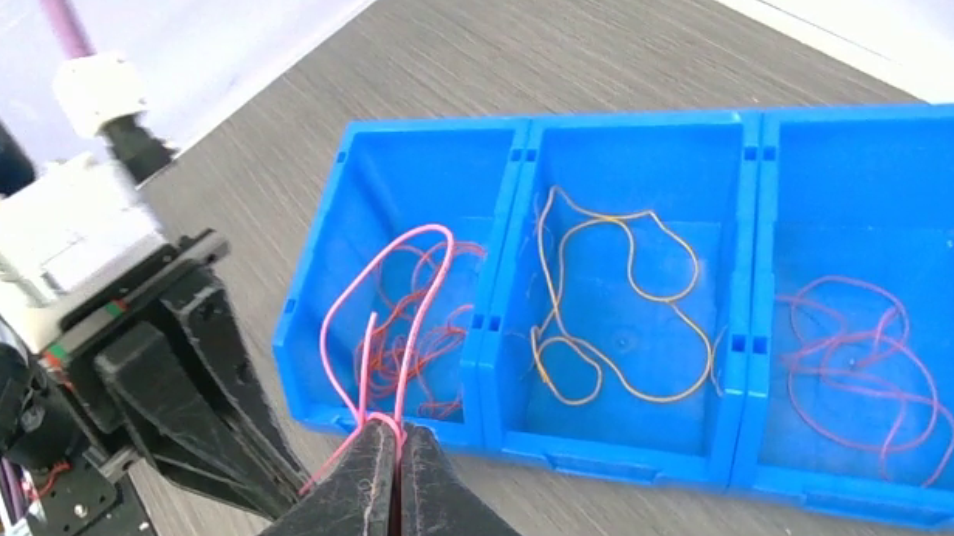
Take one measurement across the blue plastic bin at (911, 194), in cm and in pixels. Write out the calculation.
Real size ≈ 24.9 cm
Edge pixels: (898, 107), (898, 522)
Apparent size = 522 - 107 = 415 px
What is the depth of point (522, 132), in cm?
48.6
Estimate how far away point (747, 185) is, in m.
0.416
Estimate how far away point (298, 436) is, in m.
0.566
